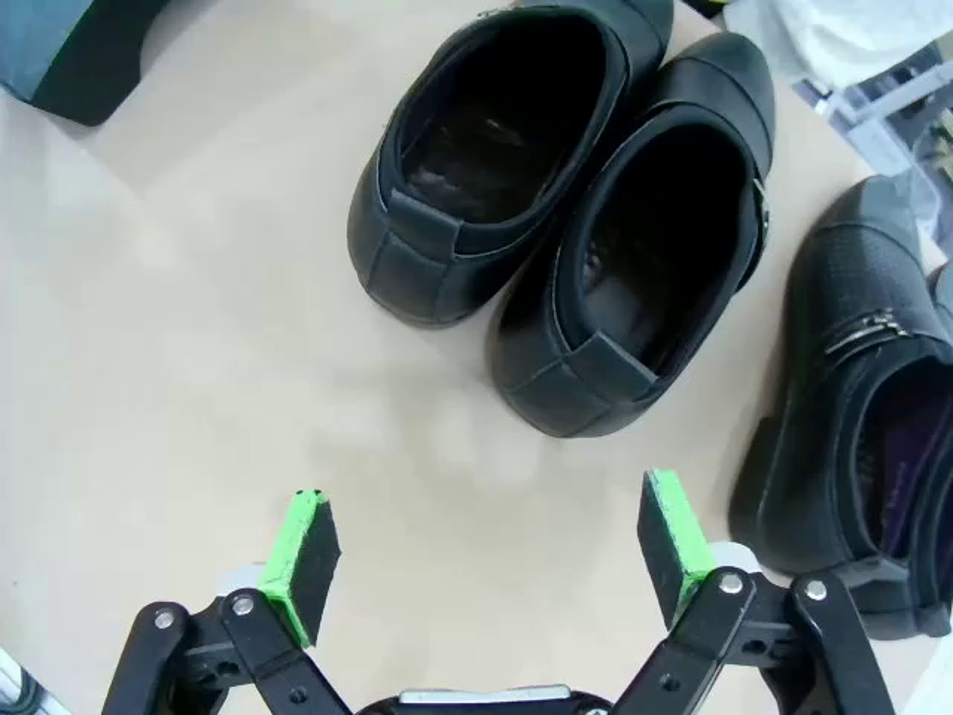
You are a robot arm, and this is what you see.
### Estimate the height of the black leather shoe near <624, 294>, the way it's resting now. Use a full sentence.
The black leather shoe near <624, 294> stands 10.1 cm high.

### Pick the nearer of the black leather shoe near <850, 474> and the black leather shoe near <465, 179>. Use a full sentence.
Looking at the black leather shoe near <850, 474> and the black leather shoe near <465, 179>, the camera sits closer to the black leather shoe near <850, 474>.

